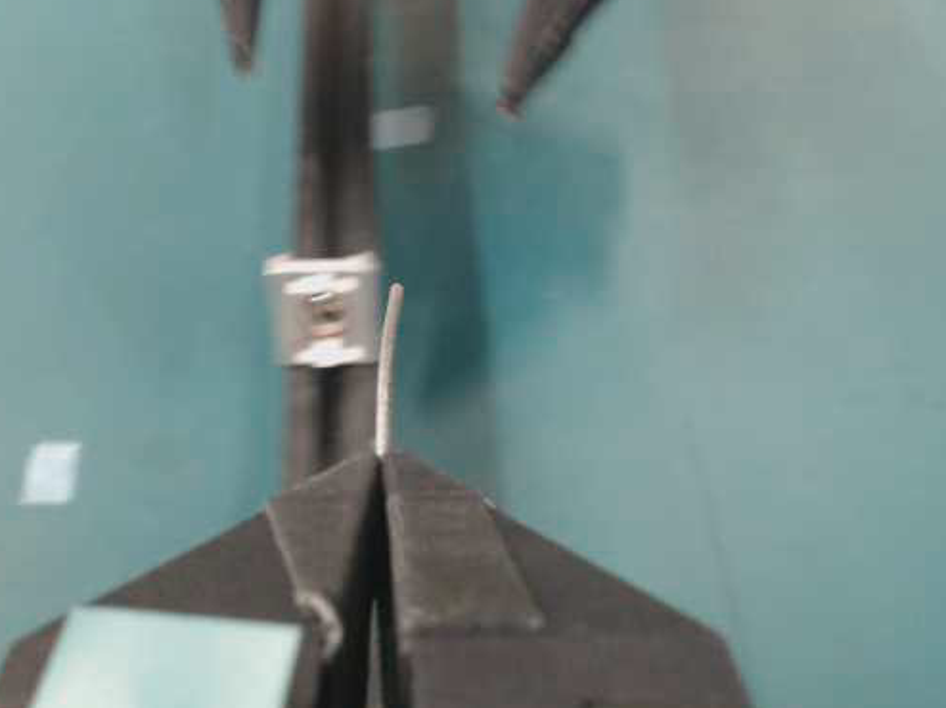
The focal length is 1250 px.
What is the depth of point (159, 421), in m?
0.294
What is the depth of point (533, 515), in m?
0.277
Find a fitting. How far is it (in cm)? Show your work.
Location: (322, 312)
Endpoints: (273, 312), (377, 310)
Apparent span = √((377 − 273)² + (312 − 310)²) = 104 px
Actual span ≈ 2.0 cm
Depth = focal length × actual span ÷ apparent span = 1250 × 2.0 ÷ 104 = 24.0 cm
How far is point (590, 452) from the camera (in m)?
0.289
